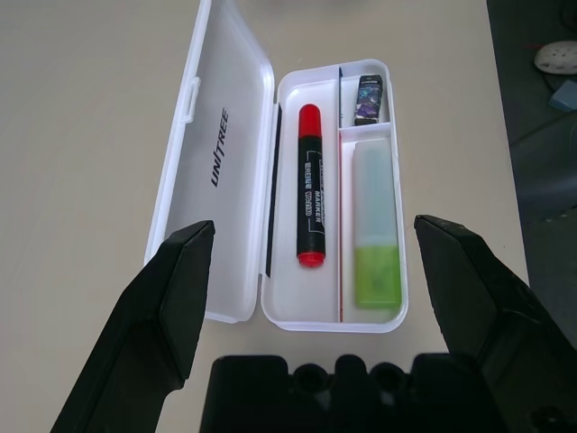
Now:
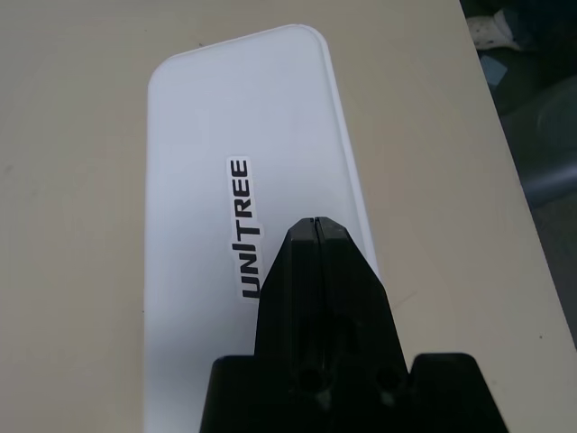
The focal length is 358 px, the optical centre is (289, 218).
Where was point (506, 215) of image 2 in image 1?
[496, 175]
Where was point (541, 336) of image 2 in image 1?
[504, 246]
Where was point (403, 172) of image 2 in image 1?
[432, 146]
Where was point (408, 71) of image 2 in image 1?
[446, 83]
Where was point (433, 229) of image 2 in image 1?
[446, 180]
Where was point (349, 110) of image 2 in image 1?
[402, 105]
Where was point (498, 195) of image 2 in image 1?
[493, 163]
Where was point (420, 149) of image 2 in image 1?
[446, 132]
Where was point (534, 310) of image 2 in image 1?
[503, 231]
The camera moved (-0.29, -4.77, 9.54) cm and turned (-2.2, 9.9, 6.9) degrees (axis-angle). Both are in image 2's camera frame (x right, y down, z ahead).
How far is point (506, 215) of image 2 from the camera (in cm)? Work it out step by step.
Same point in image 1: (496, 175)
Lens distortion: small
Without the rotation = (496, 175) rotated by (2.2, -9.9, -6.9) degrees = (415, 146)
Parallax in x = 415 - 506 = -91 px
Pixels from centre = 415 - 289 = 126 px
Depth = (focal length * move right - pixels from centre * move ahead) / parallax = (358 * (-0.29) - 126 * 9.54) / (-91) = (-103.82 - 1202.04) / (-91) = -1305.86 / (-91) = 14.4 cm
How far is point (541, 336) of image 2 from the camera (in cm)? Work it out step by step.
Same point in image 1: (504, 246)
Lens distortion: small
Without the rotation = (504, 246) rotated by (2.2, -9.9, -6.9) degrees = (428, 210)
Parallax in y = 210 - 336 = -126 px
Pixels from centre = 210 - 218 = -8 px
Depth = (focal length * move down - pixels from centre * move ahead) / parallax = (358 * (-4.77) - (-8) * 9.54) / (-126) = (-1707.66 - (-76.32)) / (-126) = -1631.34 / (-126) = 12.9 cm
